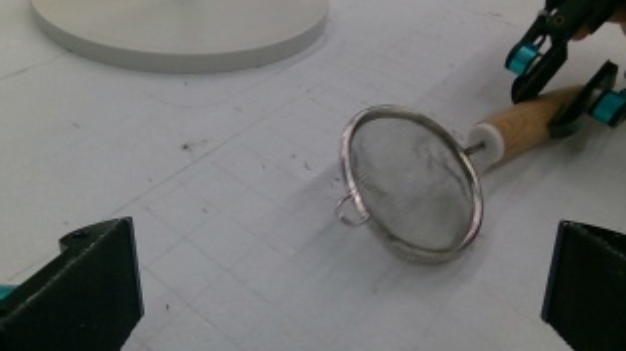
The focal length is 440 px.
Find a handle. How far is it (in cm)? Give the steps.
Pixel: (512, 131)
Opposite edges: (519, 105), (536, 144)
Span in the image = √((536 − 519)² + (144 − 105)²) = 43 px
Real span ≈ 2.2 cm
Depth = focal length × real span ÷ span in the image = 440 × 2.2 ÷ 43 = 22.5 cm
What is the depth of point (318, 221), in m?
0.189
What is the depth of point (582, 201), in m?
0.218
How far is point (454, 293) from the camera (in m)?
0.171
